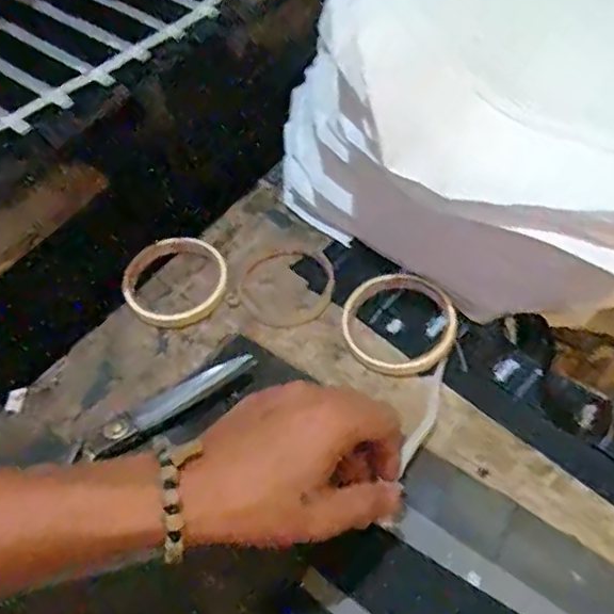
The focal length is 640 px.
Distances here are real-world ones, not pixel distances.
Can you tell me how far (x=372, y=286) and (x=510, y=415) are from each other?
14.8 cm

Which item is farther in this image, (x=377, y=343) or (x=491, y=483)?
(x=377, y=343)

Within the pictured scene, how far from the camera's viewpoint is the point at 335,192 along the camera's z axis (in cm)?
57.1

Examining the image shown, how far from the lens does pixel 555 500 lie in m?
0.423

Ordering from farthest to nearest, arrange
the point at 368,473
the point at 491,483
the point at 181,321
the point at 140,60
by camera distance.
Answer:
the point at 181,321 → the point at 140,60 → the point at 491,483 → the point at 368,473

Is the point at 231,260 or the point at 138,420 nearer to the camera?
the point at 138,420

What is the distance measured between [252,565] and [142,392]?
0.170m

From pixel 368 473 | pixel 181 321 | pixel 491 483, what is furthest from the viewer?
pixel 181 321

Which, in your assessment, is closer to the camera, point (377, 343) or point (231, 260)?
point (377, 343)

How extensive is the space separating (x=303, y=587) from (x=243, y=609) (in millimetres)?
38

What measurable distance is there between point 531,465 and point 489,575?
0.083 m

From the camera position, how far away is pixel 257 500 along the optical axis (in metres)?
0.316

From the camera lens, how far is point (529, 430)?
1.485ft

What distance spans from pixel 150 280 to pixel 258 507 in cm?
28.9

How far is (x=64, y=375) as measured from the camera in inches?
20.08

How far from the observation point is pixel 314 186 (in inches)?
23.02

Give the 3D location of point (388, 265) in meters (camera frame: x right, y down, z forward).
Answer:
(0.071, -0.036, 0.559)

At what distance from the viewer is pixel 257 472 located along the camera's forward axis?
32.2 cm

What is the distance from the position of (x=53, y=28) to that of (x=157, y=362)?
36.9 cm

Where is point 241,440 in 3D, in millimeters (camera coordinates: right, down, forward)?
(-34, 69, 331)

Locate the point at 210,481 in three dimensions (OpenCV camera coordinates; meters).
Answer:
(-0.048, 0.086, 0.316)

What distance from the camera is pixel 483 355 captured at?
0.485 meters

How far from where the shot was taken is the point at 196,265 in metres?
0.577
